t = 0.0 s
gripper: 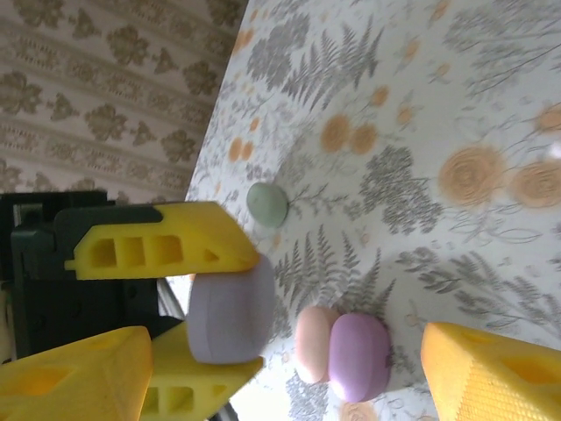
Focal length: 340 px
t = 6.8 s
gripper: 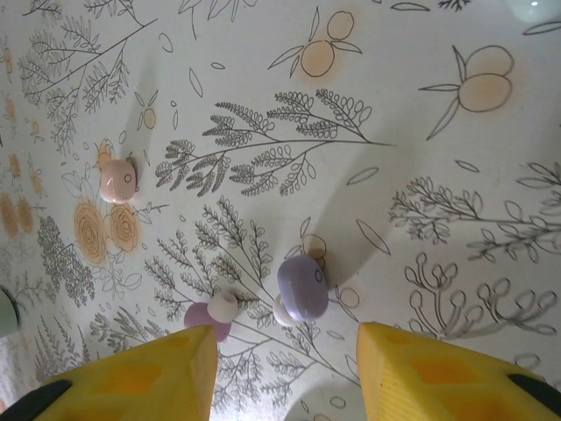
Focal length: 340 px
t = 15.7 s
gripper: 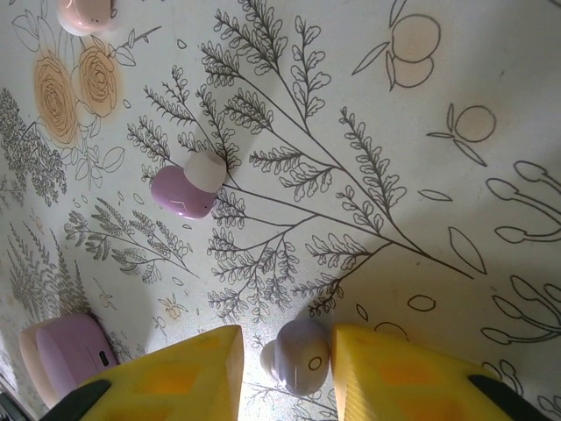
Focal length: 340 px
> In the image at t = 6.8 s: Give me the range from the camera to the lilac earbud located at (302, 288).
approximately 10.8 cm
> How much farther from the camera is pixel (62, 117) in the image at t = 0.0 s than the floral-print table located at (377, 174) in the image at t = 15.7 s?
50.6 cm
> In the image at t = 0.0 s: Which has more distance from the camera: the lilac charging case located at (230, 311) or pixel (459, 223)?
pixel (459, 223)
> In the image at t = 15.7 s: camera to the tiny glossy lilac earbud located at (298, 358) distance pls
approximately 8.9 cm
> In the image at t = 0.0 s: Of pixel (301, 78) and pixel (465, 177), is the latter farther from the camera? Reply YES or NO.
NO
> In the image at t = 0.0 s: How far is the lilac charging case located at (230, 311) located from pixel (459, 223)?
approximately 17.2 cm
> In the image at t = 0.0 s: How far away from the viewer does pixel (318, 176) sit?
approximately 34.8 cm
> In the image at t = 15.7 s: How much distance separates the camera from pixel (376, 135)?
approximately 7.6 cm
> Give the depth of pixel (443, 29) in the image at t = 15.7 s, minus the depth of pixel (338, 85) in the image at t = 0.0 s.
-28.8 cm
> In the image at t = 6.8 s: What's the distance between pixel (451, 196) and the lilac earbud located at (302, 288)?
approximately 5.1 cm
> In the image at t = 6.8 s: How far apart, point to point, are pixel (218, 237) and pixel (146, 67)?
approximately 8.4 cm
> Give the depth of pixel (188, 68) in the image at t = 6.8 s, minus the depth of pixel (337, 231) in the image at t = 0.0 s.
-17.2 cm
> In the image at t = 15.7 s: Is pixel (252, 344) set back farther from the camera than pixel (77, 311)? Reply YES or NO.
NO
